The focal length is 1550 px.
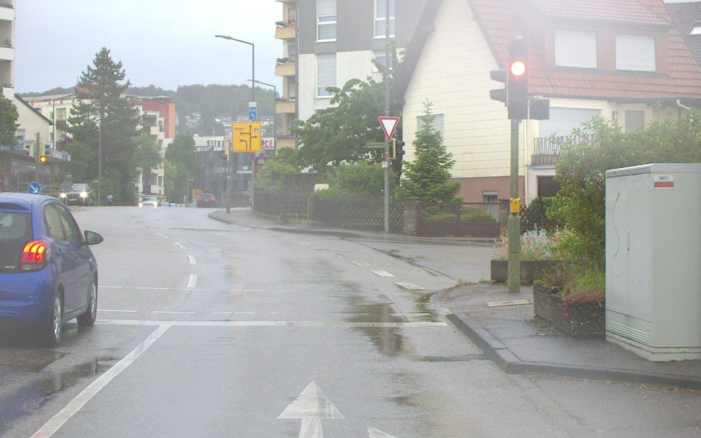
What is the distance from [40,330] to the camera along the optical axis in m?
14.3

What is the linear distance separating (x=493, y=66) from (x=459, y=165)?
13.8 ft

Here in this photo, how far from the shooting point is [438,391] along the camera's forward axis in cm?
1180

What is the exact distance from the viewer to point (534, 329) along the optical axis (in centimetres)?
1504

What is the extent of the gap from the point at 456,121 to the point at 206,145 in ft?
90.0

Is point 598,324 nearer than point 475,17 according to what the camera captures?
Yes

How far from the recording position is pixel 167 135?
77446 mm

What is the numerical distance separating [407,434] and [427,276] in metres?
16.6

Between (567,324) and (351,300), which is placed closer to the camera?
(567,324)

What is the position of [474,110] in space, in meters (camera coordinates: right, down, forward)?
(4.08, -3.54, 51.10)

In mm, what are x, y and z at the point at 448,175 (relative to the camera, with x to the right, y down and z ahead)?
(2995, -1321, 47464)

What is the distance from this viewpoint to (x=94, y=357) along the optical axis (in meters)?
13.9

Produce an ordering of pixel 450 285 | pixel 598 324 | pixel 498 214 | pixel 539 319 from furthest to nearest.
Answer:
pixel 498 214
pixel 450 285
pixel 539 319
pixel 598 324

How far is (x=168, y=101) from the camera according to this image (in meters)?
77.2

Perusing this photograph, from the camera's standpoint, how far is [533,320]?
1622 cm

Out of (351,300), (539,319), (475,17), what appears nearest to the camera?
(539,319)

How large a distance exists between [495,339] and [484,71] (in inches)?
1441

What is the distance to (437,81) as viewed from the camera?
53122mm

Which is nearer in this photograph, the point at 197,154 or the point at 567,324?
the point at 567,324

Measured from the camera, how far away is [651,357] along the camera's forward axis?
12.2m

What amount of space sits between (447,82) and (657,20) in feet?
23.7

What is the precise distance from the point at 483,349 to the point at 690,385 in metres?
3.45

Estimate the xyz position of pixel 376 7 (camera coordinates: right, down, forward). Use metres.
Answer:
(1.31, -10.67, 78.58)
